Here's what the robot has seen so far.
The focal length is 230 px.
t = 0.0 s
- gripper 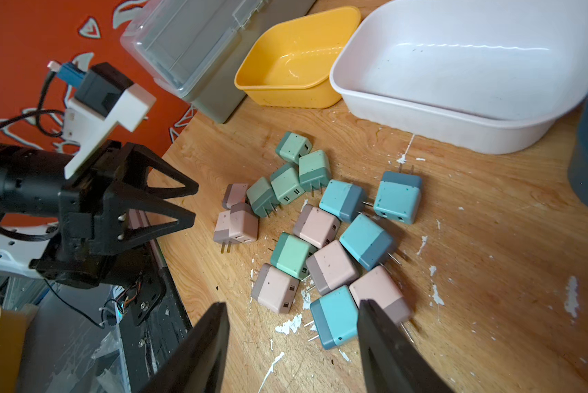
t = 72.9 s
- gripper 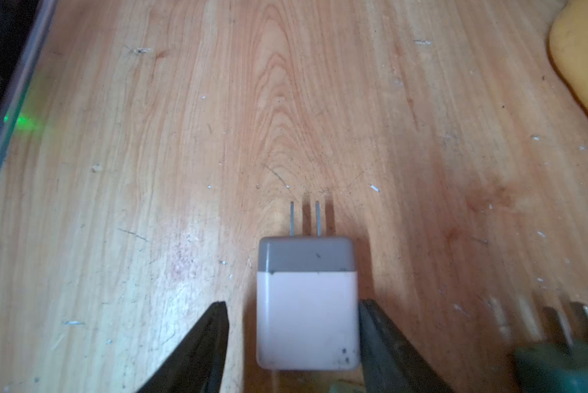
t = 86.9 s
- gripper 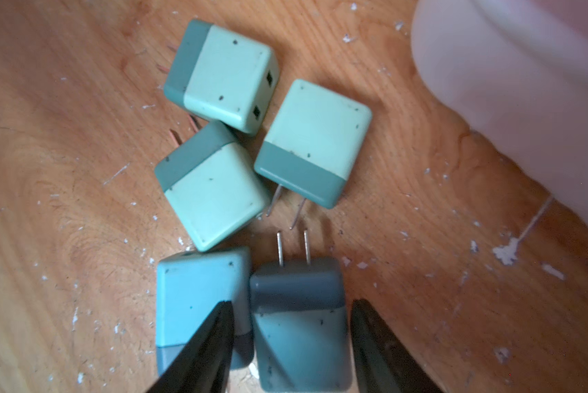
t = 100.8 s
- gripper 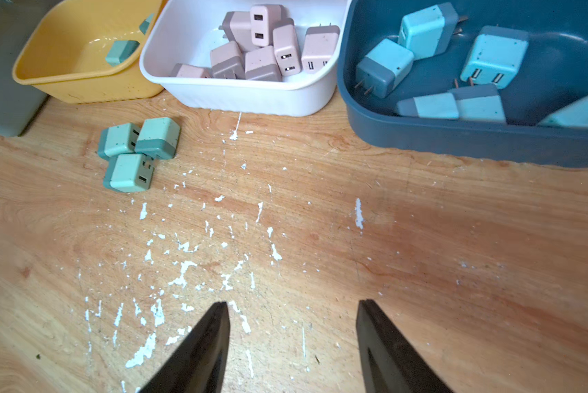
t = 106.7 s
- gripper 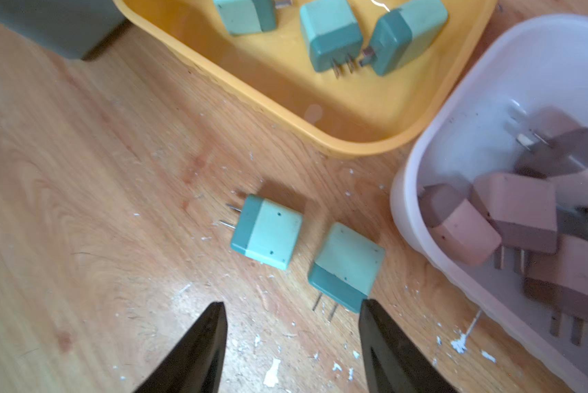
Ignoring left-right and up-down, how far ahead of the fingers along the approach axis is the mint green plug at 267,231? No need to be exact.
3 in.

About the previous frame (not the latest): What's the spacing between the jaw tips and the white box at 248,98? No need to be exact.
8 in.

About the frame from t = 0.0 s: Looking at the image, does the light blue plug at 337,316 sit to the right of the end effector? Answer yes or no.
Yes.

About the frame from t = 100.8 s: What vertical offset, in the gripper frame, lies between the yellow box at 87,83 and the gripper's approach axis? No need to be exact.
Up by 2 in.

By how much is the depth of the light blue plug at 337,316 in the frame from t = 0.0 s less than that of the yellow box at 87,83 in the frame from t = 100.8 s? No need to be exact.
4 in.

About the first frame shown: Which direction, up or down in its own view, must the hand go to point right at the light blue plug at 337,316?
Down.

